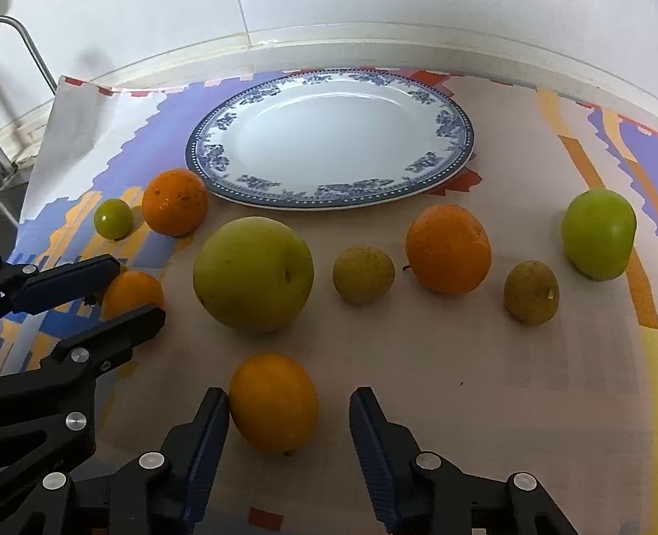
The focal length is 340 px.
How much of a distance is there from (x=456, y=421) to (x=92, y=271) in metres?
0.178

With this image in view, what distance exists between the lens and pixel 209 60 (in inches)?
12.91

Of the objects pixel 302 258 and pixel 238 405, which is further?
pixel 302 258

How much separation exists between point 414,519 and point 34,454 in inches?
4.00

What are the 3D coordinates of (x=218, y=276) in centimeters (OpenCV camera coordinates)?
(-4.1, 0.3, 12.4)

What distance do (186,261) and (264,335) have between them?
0.234ft

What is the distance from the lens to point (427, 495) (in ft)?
0.209

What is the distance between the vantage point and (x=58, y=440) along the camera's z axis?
66 millimetres

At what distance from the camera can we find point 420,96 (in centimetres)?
26.8

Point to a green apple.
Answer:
[598,233]

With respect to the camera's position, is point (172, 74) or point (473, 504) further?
point (172, 74)

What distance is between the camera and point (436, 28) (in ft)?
0.904

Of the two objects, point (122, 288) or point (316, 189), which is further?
point (316, 189)

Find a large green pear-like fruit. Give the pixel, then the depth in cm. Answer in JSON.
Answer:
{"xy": [254, 272], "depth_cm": 12.3}

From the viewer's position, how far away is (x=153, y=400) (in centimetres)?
13.4

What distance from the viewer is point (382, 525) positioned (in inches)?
3.86

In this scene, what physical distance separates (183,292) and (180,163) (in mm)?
136

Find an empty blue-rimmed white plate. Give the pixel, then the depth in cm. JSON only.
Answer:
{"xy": [450, 117], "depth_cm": 24.0}

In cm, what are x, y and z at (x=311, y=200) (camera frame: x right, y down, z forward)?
(-0.9, -3.7, 18.6)

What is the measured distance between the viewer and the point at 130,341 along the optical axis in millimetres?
119
